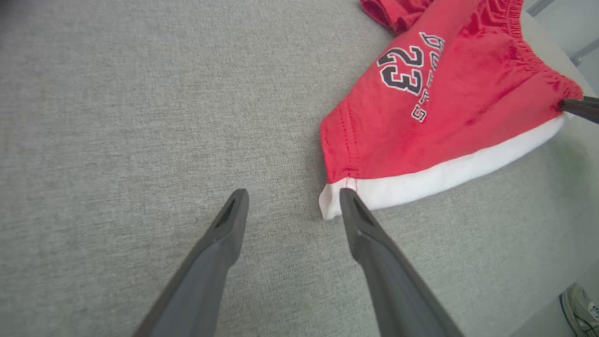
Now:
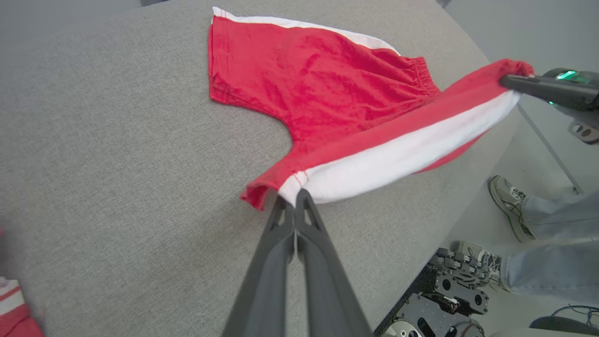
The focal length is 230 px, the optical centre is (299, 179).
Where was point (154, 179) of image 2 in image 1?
[223, 20]
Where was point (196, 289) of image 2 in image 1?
[210, 165]
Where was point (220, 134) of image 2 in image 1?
[318, 20]
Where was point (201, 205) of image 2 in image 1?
[267, 70]
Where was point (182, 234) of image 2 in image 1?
[227, 88]
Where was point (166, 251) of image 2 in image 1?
[196, 96]
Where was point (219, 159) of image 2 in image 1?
[308, 39]
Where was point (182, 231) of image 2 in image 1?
[229, 85]
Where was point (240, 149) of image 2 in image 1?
[337, 43]
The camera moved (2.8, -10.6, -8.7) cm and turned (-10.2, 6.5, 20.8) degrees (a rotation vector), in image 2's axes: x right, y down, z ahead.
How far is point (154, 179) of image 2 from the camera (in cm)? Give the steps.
Same point in image 1: (223, 20)
Lens distortion: small
Corrected for the turn = (223, 20) rotated by (10.2, -6.5, -20.8) degrees = (106, -9)
Parallax in y = -9 - 179 = -188 px
Pixels from centre = -9 - 179 = -188 px
Depth = (focal length · move down - pixels from centre · move ahead) / parallax = (230 · (-10.6) - (-188) · (-8.7)) / (-188) = (-2438 - 1635.6) / (-188) = -4073.6 / (-188) = 21.7 cm
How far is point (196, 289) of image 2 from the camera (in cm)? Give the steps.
Same point in image 1: (210, 165)
Lens distortion: small
Corrected for the turn = (210, 165) rotated by (10.2, -6.5, -20.8) degrees = (171, 162)
Parallax in y = 162 - 289 = -127 px
Pixels from centre = 162 - 179 = -17 px
Depth = (focal length · move down - pixels from centre · move ahead) / parallax = (230 · (-10.6) - (-17) · (-8.7)) / (-127) = (-2438 - 147.9) / (-127) = -2585.9 / (-127) = 20.4 cm
